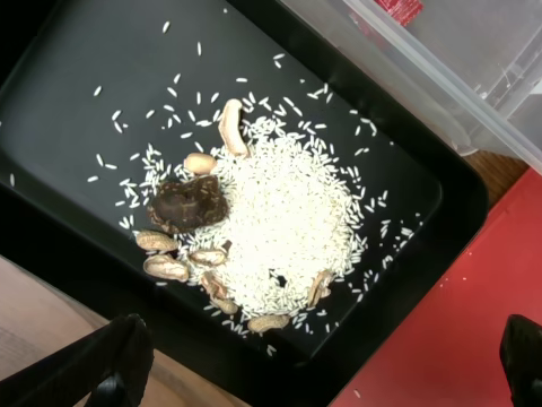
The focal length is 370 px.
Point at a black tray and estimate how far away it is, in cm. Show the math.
Position in the image: (102, 45)
Endpoints: (23, 58), (420, 298)
Size in pixels = √((420 - 23)² + (298 - 58)²) = 464 px
True size ≈ 26.2 cm
Distance from the camera = focal length · true size / size in pixels = 370 · 26.2 / 464 = 20.9 cm
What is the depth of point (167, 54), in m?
0.207
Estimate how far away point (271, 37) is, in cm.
21.0
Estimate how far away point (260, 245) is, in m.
0.232
